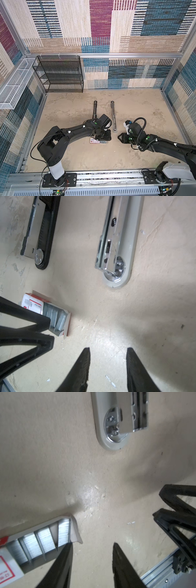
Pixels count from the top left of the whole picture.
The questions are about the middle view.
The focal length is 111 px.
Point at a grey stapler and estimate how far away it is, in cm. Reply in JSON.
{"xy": [117, 247], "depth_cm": 11.3}
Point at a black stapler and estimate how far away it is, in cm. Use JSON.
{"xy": [41, 229], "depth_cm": 20.0}
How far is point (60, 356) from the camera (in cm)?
17.9
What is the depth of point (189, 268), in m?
0.10
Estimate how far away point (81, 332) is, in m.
0.16
